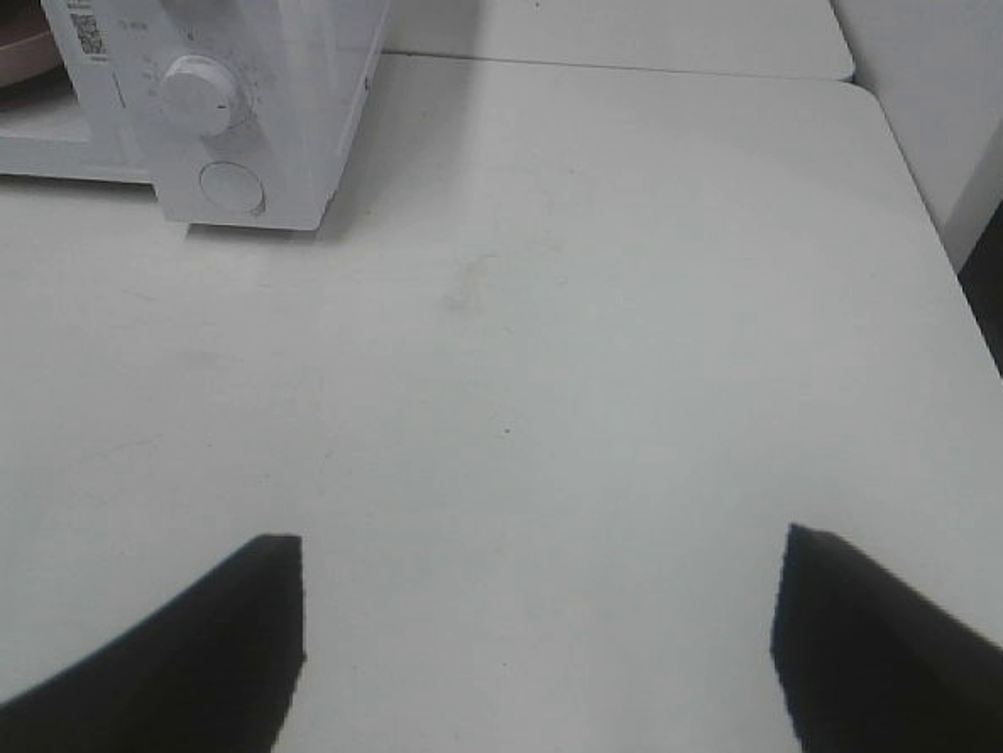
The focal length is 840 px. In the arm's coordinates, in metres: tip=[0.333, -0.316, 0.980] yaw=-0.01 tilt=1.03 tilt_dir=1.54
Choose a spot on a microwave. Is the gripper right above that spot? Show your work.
Microwave: at (220, 102)
Where the gripper would land: below the image
Error right in the image ≈ -0.149 m
Error up in the image ≈ 0.328 m
Image right, in the arm's axes = (cos(yaw), sin(yaw)) = (cos(-0.01), sin(-0.01)) = (1.000, -0.010)
Image up, in the arm's axes = (-sin(yaw), cos(yaw)) = (0.010, 1.000)
Move = error right × image right + error up × image up = -0.149 × (1.000, -0.010) + 0.328 × (0.010, 1.000) = (-0.146, 0.329) m
Target = tip + move = (0.333, -0.316) + (-0.146, 0.329) = (0.187, 0.013) m
Length of the move = √((-0.146)² + 0.329²) = 0.360 m
Lined up (within 0.02 m)? 0.360 ≥ 0.02, so no
